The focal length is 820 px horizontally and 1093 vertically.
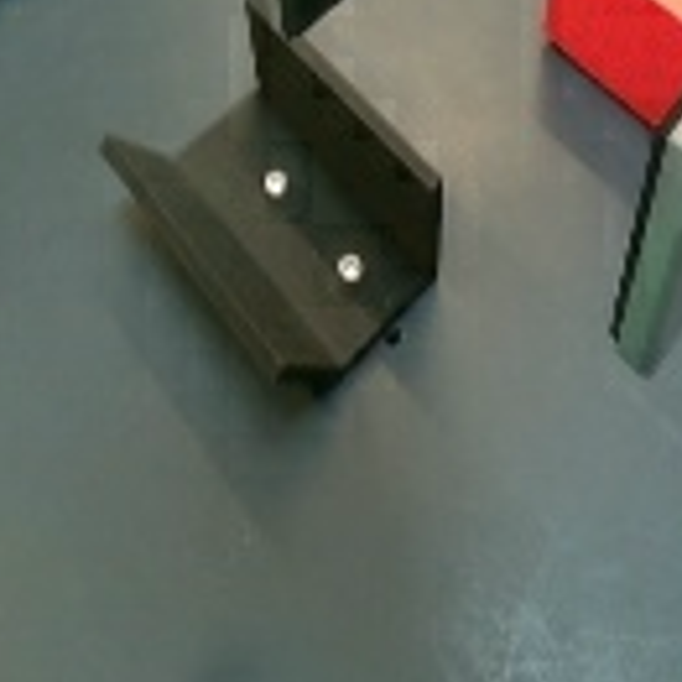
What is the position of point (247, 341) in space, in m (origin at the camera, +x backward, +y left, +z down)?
(-0.311, 0.034, 0.000)

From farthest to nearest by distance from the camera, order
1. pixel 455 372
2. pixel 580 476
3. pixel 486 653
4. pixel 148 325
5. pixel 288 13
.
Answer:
pixel 148 325 → pixel 455 372 → pixel 580 476 → pixel 486 653 → pixel 288 13

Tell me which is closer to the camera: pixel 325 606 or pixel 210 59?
pixel 325 606

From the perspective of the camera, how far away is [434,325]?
0.35 metres

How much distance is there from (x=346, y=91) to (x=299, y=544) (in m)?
0.14

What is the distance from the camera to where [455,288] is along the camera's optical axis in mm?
355

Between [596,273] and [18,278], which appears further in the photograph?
[18,278]

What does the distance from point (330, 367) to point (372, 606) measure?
7.3 centimetres

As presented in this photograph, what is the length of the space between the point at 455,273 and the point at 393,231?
0.03 metres

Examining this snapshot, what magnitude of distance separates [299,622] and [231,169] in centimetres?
16.4

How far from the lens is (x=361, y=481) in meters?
0.32

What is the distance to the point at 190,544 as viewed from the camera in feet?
1.04

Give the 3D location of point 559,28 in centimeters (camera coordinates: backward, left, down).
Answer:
(-39.8, -11.0, -11.9)

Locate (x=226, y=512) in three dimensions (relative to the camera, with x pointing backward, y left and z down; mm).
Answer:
(-321, 43, 50)

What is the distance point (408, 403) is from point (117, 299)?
0.441 feet

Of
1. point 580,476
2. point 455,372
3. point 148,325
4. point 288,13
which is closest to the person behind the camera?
point 288,13

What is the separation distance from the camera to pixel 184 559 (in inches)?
12.41

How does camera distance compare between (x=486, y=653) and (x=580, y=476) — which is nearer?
(x=486, y=653)

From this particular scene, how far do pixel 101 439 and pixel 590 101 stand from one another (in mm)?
257

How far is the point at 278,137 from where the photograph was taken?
389 mm

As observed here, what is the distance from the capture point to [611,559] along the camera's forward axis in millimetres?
299

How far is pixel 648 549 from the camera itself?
299mm

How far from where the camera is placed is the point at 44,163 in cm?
40.4
